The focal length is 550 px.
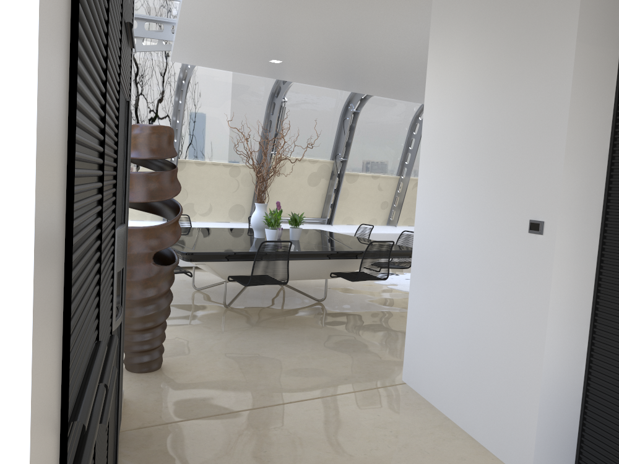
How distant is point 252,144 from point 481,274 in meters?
6.43

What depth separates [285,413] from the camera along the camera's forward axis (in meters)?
3.52

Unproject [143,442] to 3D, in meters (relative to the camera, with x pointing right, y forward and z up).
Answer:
(-0.92, 3.03, -1.16)

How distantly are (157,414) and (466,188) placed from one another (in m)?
2.40

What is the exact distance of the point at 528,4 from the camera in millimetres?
2992

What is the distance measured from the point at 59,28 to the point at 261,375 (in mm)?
3677

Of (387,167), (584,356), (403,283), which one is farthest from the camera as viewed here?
(387,167)

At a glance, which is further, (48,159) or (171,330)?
(171,330)

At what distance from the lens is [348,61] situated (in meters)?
6.30

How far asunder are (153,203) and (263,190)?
8.74 ft

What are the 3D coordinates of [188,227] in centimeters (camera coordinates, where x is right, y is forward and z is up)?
(-168, 761, 6)

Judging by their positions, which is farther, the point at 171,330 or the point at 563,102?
the point at 171,330

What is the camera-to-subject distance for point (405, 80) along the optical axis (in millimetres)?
7173

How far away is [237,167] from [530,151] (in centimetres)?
669

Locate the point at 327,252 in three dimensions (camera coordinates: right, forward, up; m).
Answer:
(0.19, 5.97, -0.22)

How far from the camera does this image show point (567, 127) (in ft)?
8.81

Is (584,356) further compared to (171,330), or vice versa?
(171,330)

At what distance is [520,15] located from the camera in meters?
3.05

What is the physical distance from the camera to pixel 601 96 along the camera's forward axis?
273 centimetres

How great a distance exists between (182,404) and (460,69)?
2.85m

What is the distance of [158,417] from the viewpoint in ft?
11.0

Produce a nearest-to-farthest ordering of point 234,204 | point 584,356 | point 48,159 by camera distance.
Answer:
point 48,159, point 584,356, point 234,204

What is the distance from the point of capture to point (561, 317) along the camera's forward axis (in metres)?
2.80
